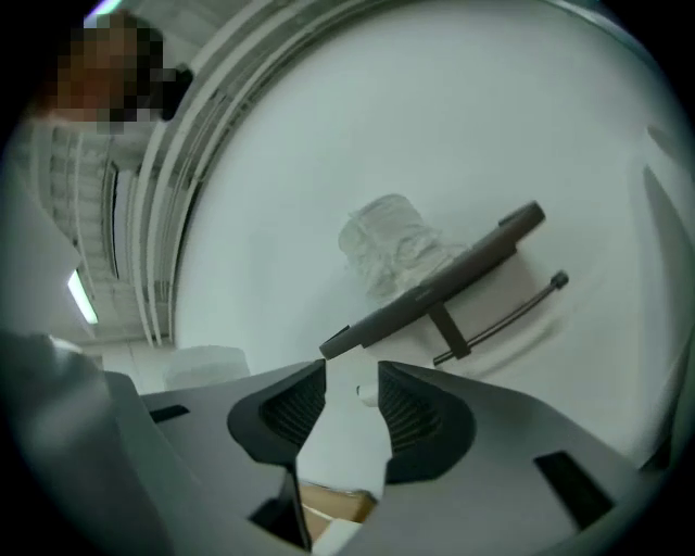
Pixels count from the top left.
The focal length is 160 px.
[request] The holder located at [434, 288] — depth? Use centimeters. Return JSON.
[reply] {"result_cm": 13.8}
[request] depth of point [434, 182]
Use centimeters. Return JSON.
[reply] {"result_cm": 23.2}
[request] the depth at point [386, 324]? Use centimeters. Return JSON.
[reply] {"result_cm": 16.2}
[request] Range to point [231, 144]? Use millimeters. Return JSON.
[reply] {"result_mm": 771}
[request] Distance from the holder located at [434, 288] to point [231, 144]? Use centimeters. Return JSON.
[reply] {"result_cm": 140.7}
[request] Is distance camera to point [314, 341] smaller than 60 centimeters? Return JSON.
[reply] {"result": true}
